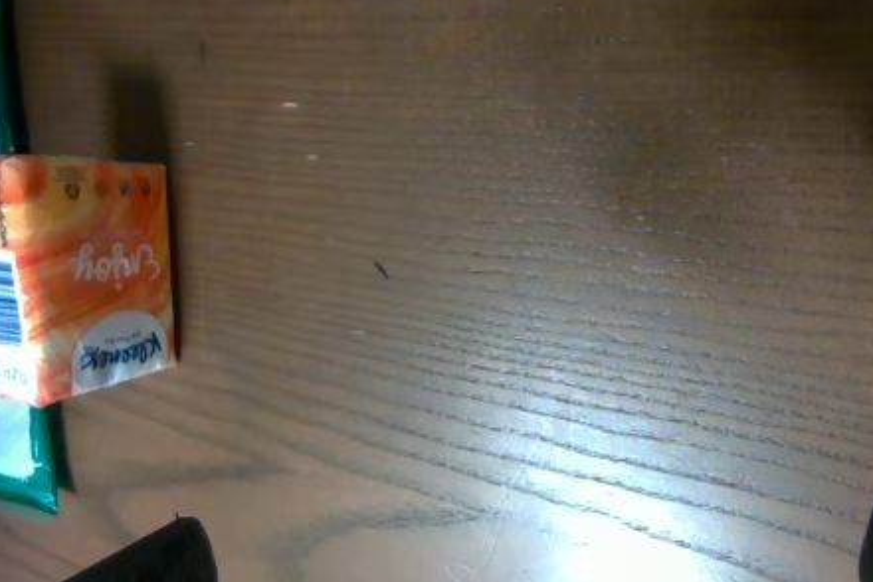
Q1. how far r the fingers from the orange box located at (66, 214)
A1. 18.4 centimeters

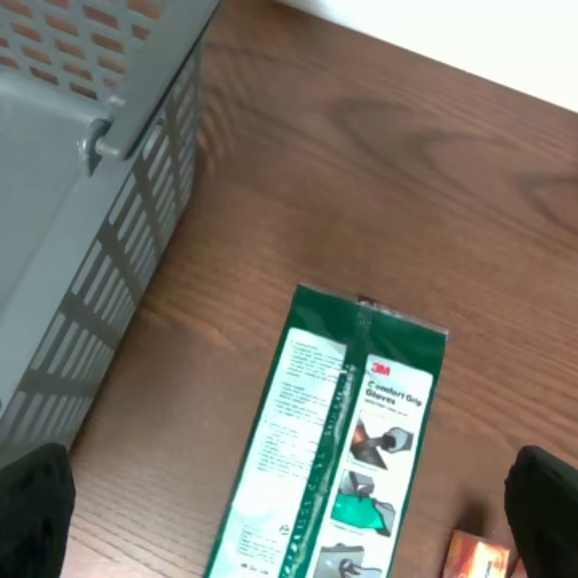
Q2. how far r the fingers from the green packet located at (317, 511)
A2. 33.8 centimeters

